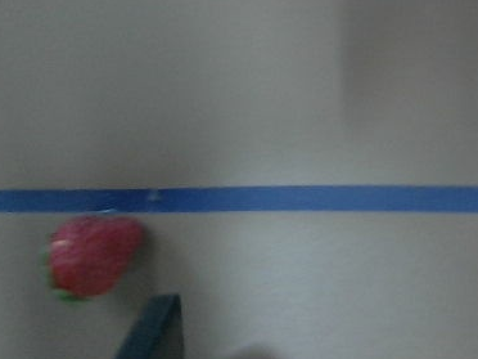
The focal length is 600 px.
(1) Does the strawberry @ (94, 248) lie left or right of the jaws?
Solution: Left.
(2) Along the tool's pointing axis, how far past the tip is the strawberry @ (94, 248)? [cm] Round it.
Solution: 7 cm.
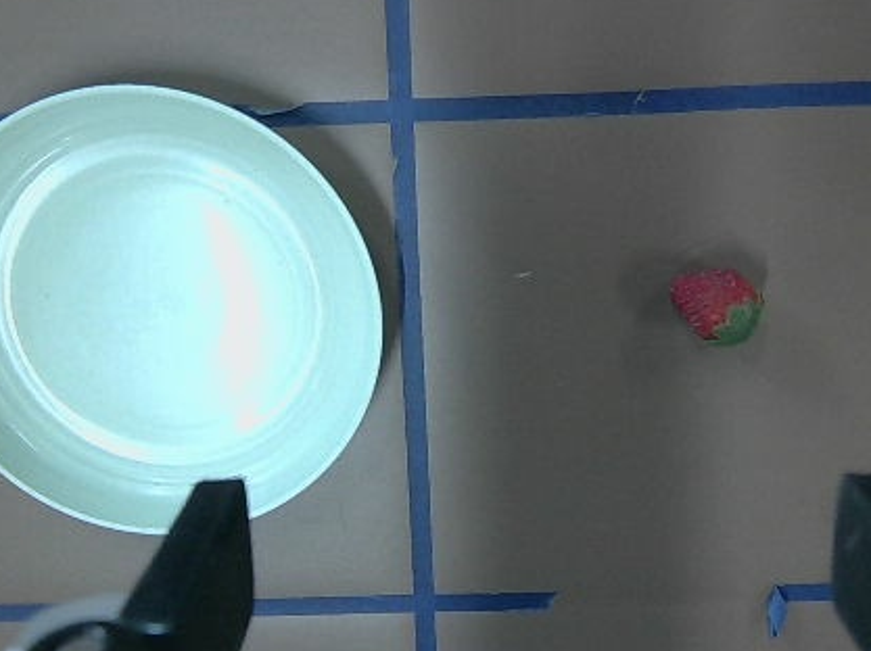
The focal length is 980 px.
(3) Does the plate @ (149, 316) lie left or right of the jaws?
Solution: Left.
(4) Along the tool's pointing axis, how far past the tip is the plate? [cm] Round it.
Solution: 26 cm.
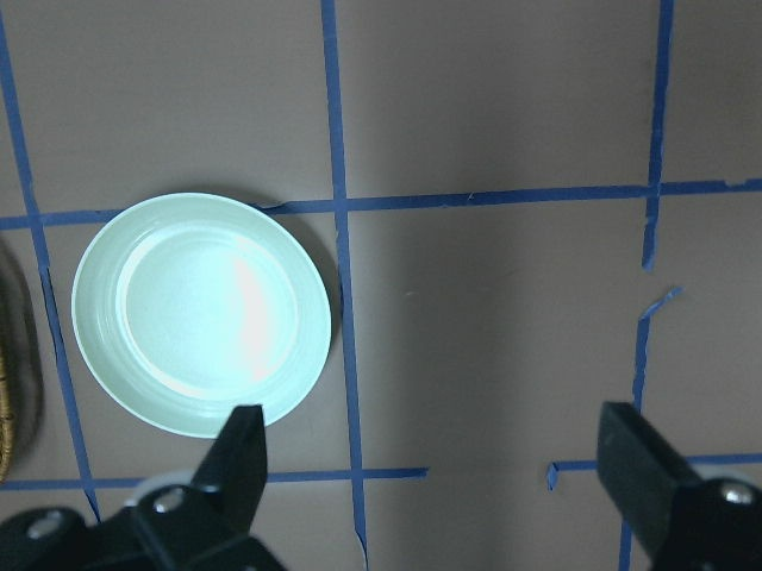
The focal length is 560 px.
(5) Does the plate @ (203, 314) lie left or right of the jaws?
Solution: Left.
(6) Along the tool's pointing axis, how far past the tip is the plate? [cm] Round it.
Solution: 28 cm.
